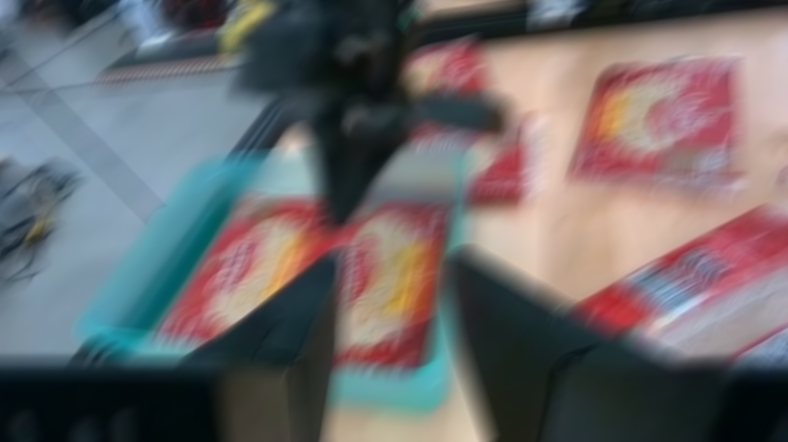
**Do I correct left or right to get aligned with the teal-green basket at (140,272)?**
Left.

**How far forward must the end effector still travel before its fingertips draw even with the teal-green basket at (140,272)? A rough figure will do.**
~21 cm.

